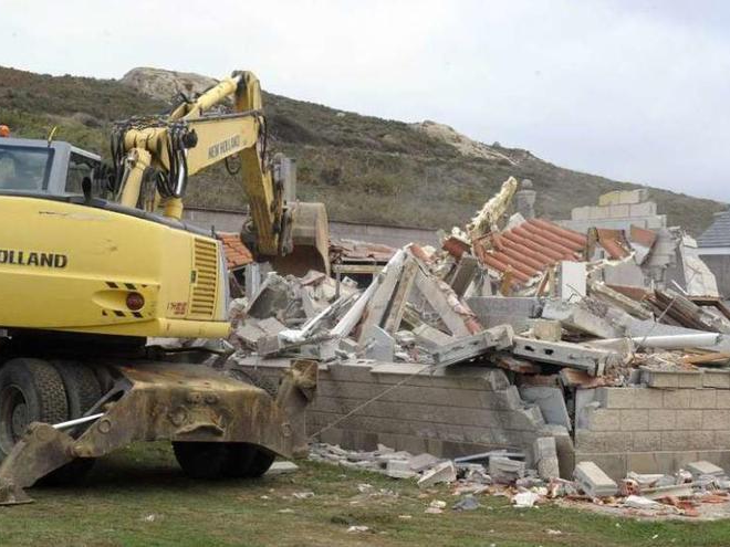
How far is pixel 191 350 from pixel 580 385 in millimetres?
3792

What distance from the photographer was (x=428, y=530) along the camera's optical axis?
920cm

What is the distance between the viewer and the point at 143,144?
11.8 metres

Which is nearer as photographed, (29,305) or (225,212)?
(29,305)

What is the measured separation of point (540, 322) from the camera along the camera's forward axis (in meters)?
12.8

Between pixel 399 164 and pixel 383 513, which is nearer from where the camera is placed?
pixel 383 513

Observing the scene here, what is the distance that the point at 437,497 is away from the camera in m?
11.1

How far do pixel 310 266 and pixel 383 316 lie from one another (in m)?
5.82

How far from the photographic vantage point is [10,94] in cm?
5249

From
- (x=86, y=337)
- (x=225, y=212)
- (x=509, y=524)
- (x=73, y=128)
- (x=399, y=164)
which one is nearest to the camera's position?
(x=509, y=524)

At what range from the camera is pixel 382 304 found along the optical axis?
1512cm

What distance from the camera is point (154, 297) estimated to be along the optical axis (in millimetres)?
10451

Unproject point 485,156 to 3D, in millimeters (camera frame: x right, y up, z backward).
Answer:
(6555, 6407, -68834)

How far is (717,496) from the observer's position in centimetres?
1143

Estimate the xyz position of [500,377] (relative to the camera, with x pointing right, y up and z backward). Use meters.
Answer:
(1.31, -1.00, -12.18)

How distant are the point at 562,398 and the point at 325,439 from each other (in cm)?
327

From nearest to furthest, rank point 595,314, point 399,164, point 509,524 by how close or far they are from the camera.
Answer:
1. point 509,524
2. point 595,314
3. point 399,164

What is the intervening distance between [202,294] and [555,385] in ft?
11.6

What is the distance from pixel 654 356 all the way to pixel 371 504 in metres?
4.01

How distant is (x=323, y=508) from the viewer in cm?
1028

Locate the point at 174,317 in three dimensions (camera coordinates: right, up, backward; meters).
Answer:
(-1.63, -0.38, -10.73)

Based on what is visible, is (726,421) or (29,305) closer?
(29,305)

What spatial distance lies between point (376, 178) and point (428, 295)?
3327cm
